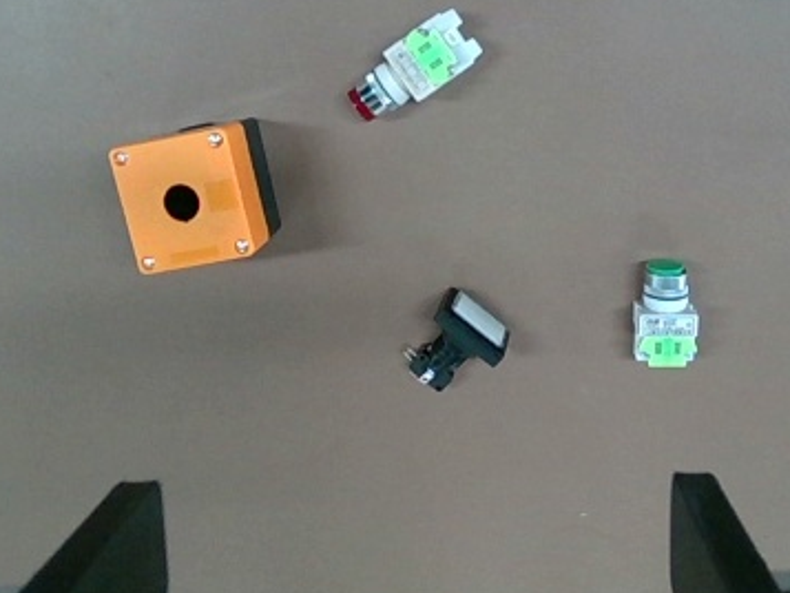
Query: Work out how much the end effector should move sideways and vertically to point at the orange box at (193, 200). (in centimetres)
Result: left 15.6, then up 1.6
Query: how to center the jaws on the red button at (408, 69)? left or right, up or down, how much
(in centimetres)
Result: left 3.2, then up 9.2
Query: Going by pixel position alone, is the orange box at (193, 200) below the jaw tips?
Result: no
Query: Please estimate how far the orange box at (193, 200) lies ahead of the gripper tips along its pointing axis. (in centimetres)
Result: 33.7
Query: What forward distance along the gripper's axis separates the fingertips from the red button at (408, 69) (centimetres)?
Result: 36.2
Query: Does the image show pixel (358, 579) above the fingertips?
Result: no
